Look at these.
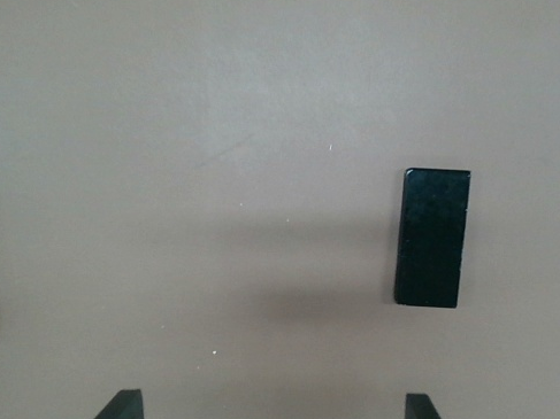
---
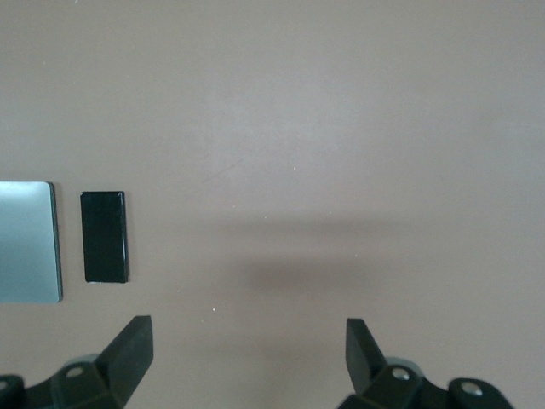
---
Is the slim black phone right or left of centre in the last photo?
Left.
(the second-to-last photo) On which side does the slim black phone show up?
Right.
